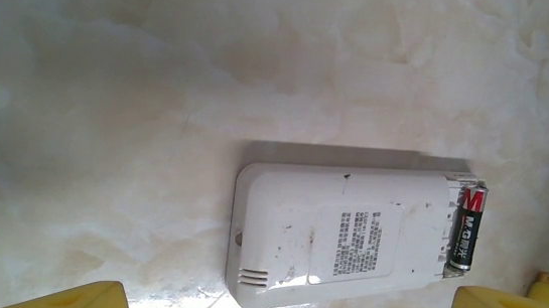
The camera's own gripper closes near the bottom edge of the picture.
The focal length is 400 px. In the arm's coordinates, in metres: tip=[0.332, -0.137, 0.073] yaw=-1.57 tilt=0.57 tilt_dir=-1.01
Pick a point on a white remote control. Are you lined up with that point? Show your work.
White remote control: at (338, 235)
Where the gripper would land: (211, 228)
Offset right in the image ~ 0.044 m
Offset up in the image ~ -0.003 m
Image right, in the arm's axes = (cos(yaw), sin(yaw)) = (cos(-1.57), sin(-1.57)) = (0.001, -1.000)
Image up, in the arm's axes = (-sin(yaw), cos(yaw)) = (1.000, 0.001)
Move = offset right * image right + offset up * image up = 0.044 * (0.001, -1.000) + (-0.003) * (1.000, 0.001) = (-0.003, -0.044) m
New position = tip + move = (0.332, -0.137) + (-0.003, -0.044) = (0.329, -0.181) m
Distance to move = sqrt((-0.003)**2 + (-0.044)**2) = 0.044 m
Lined up (within 0.02 m)? 0.044 >= 0.02, so no
